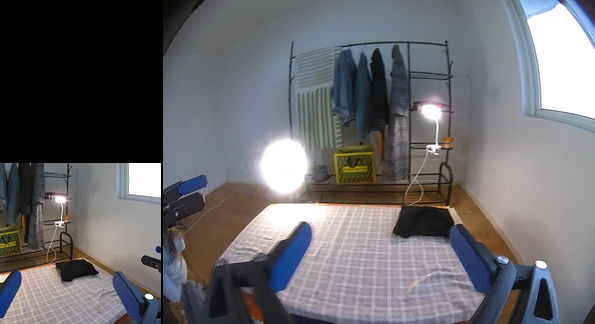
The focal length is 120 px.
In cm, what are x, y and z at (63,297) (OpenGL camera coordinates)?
(-9.0, -31.6, -63.0)

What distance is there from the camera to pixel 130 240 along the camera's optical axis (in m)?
1.32

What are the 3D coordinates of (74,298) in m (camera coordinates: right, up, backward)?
(-0.028, -0.319, -0.630)

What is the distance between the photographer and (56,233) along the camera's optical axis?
1910mm

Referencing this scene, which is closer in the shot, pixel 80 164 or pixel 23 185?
pixel 23 185

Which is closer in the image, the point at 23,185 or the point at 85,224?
the point at 23,185

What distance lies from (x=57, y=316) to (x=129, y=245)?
44.85 inches

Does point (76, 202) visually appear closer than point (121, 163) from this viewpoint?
No

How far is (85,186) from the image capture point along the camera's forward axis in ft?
5.86

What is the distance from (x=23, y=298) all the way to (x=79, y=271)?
428 mm

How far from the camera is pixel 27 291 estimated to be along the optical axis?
0.63m

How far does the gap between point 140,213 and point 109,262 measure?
819 mm

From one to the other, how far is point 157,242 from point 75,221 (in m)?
1.51

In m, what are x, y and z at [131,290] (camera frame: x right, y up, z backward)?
(0.046, -0.041, -0.091)

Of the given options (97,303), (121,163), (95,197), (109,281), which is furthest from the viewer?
(95,197)

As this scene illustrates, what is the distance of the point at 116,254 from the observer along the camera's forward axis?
1520 millimetres

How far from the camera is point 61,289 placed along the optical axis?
2.279ft

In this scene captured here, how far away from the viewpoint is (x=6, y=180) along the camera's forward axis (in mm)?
855

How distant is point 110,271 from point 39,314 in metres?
1.24

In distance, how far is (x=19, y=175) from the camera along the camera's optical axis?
2.985ft

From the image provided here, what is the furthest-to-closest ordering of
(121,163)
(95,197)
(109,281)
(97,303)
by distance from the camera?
(95,197) > (121,163) > (109,281) > (97,303)

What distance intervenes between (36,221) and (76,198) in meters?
1.15

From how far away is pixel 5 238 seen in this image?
1.08 meters
